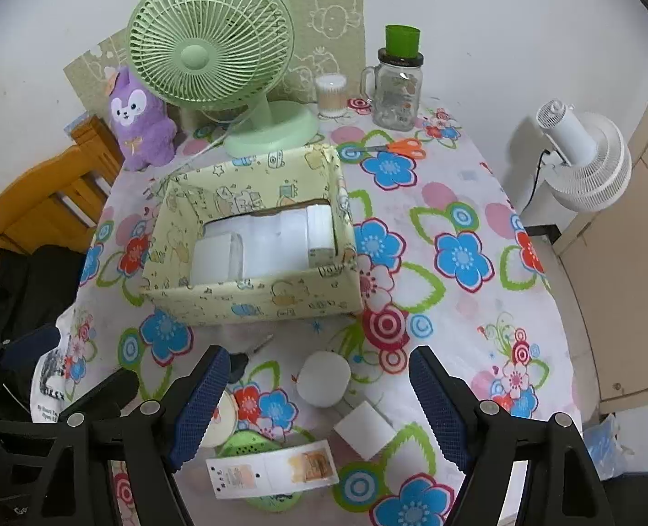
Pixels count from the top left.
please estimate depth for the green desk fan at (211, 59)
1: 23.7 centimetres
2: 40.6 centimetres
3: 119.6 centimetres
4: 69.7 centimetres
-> 1
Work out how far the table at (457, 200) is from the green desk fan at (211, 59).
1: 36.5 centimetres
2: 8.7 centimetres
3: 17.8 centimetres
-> 1
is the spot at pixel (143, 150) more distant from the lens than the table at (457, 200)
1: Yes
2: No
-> 1
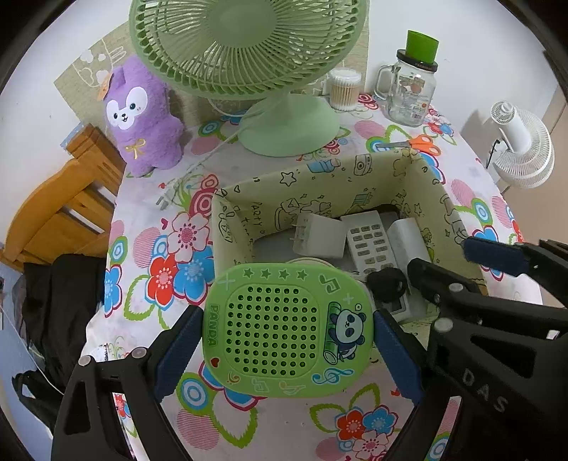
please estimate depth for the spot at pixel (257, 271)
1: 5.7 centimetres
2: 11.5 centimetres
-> 2
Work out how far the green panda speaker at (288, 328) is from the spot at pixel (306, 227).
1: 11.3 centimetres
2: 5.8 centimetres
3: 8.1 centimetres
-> 1
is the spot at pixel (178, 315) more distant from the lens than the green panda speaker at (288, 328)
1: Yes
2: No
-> 1
